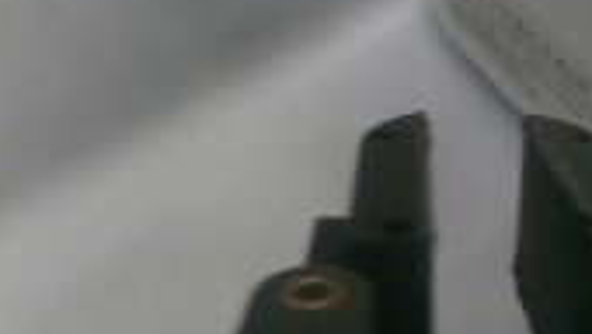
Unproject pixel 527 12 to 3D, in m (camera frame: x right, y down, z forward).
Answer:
(0.039, -0.026, 0.124)

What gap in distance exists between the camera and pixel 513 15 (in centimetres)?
12.7

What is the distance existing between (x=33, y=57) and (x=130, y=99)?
2.3 cm

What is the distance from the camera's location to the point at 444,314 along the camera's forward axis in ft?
0.433

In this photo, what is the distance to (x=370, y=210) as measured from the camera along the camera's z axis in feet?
0.288

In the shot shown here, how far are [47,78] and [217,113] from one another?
0.114 ft

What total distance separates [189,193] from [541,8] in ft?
0.237

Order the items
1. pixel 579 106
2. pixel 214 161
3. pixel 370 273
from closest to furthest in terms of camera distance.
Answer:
pixel 370 273 < pixel 579 106 < pixel 214 161

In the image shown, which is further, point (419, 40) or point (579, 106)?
point (419, 40)

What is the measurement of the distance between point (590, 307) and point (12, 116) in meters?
0.119

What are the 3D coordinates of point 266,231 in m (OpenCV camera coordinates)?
(-0.005, 0.012, 0.142)

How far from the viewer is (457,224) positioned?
141 mm

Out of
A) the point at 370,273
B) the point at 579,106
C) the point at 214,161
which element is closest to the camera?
the point at 370,273

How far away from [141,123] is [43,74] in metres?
0.023

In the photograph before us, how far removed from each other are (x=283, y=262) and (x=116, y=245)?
3.0 centimetres

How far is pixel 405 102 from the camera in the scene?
155 mm

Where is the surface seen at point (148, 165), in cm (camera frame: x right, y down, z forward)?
(-2.7, 0.0, 15.0)

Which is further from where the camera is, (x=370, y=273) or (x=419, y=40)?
(x=419, y=40)

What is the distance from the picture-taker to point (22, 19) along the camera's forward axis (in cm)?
16.9

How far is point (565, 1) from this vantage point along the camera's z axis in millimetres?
114

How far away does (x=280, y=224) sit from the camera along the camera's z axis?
0.143m

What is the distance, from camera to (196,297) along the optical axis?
136 millimetres
